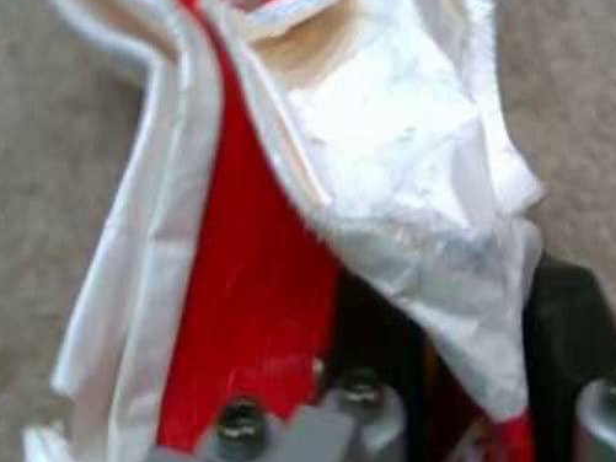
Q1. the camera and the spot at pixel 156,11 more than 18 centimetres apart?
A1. No.

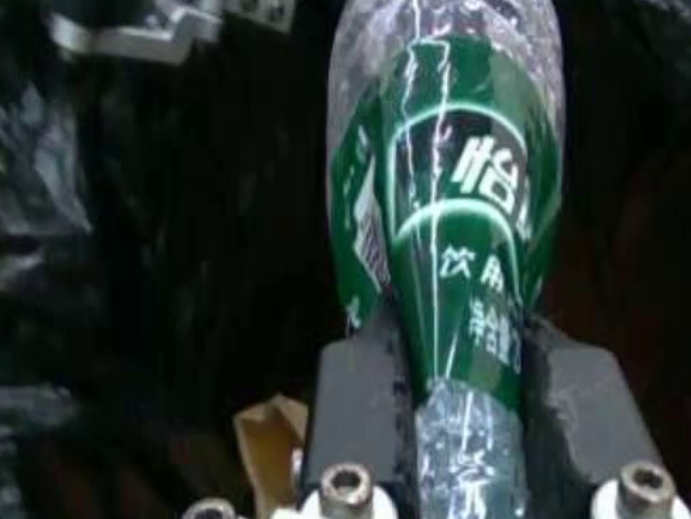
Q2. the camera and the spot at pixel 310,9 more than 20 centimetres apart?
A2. Yes.

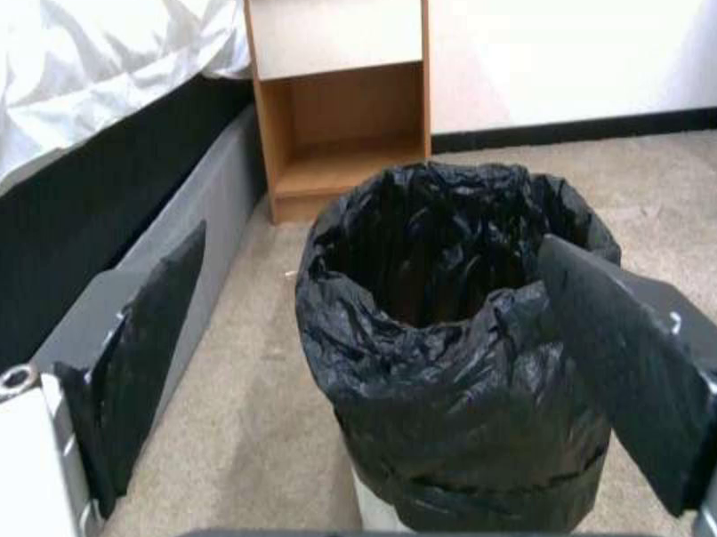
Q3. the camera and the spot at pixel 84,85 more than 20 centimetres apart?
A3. Yes.

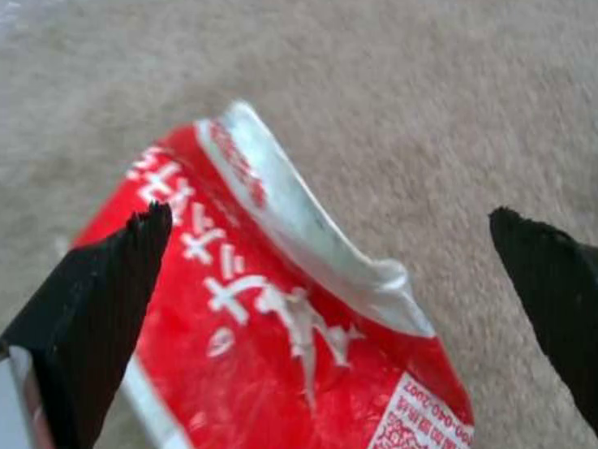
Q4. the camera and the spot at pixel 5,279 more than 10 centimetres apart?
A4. Yes.

